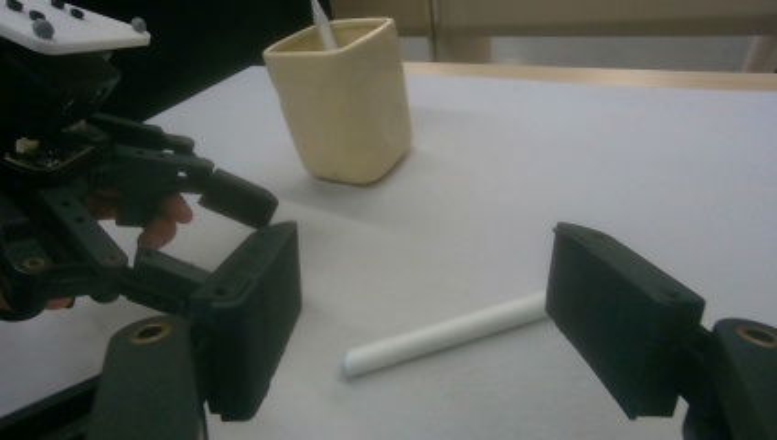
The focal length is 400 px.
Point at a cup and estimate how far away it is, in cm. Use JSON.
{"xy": [343, 101], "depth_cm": 27.9}
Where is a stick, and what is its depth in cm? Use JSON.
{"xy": [449, 334], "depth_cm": 20.0}
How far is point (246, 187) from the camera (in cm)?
22.9
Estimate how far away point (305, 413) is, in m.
0.190
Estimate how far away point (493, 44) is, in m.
1.730
